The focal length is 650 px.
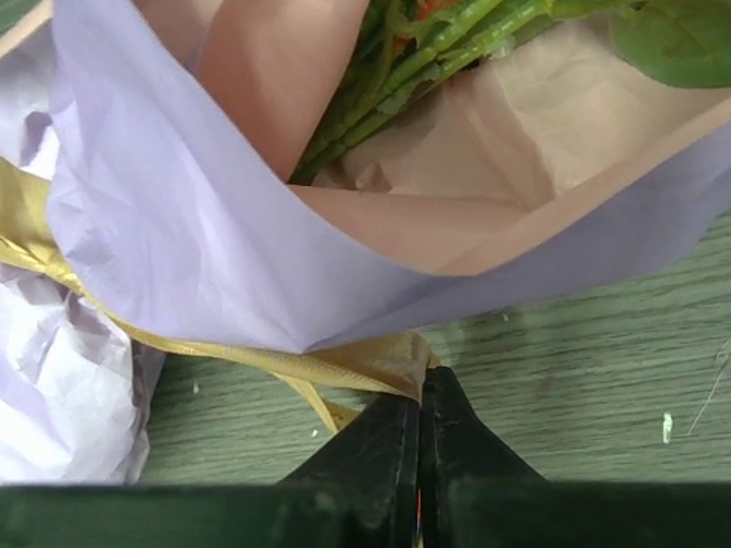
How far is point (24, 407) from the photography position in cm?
19.0

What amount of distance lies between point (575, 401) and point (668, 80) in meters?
0.088

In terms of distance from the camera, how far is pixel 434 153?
171 millimetres

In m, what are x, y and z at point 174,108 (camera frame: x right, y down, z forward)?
(-0.025, -0.022, 0.093)

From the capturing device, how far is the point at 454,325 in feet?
0.631

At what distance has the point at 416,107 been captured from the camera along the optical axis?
0.572 feet

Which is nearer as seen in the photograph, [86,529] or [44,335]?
[86,529]

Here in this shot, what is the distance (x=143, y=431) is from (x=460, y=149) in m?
0.133

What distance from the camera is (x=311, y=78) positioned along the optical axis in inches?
5.21

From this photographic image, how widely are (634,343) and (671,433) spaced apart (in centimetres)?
2.6

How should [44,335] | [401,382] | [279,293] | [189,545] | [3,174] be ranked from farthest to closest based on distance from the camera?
[44,335]
[3,174]
[401,382]
[279,293]
[189,545]

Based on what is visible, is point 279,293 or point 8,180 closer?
point 279,293

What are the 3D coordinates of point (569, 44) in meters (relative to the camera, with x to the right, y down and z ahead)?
(0.052, -0.058, 0.161)

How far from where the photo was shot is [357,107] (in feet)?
0.524

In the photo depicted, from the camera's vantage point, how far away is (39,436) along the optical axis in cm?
19.2

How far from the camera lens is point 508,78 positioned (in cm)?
16.6

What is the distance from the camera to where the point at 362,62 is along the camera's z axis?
0.153 m

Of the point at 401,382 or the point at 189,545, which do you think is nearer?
the point at 189,545

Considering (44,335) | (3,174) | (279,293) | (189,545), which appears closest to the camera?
(189,545)

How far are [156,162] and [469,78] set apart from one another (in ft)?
0.316

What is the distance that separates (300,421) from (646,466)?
0.360ft

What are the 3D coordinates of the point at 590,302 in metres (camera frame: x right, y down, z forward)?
(0.063, 0.008, 0.175)
